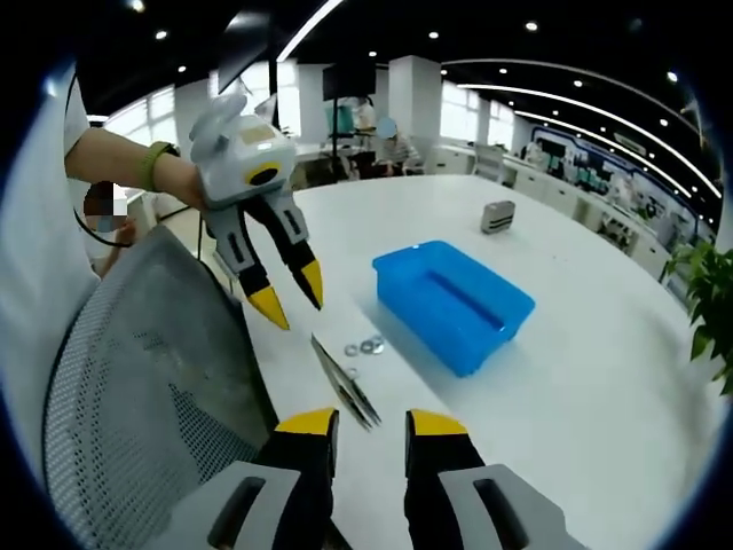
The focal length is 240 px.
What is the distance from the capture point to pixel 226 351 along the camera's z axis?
0.744 ft

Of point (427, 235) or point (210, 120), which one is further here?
point (427, 235)

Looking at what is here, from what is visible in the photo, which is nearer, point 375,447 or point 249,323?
point 375,447

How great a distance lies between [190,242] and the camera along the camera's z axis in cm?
216.0

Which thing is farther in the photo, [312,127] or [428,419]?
[312,127]

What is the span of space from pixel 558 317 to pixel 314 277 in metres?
0.343

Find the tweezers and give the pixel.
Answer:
(344, 384)

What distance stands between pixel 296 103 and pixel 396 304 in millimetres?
4529

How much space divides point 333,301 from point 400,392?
0.145 metres

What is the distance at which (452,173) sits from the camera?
2.928m

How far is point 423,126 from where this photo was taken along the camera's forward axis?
333.3 centimetres

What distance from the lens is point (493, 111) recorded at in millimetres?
4223

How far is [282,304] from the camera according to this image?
0.979 feet

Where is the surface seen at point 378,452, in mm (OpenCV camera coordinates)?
(7, 126, 164)

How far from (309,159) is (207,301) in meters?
2.064

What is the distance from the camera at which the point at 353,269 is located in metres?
0.360

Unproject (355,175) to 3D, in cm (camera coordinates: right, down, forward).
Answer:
(-14.2, -122.3, 229.1)

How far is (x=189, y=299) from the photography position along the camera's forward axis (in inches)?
8.20
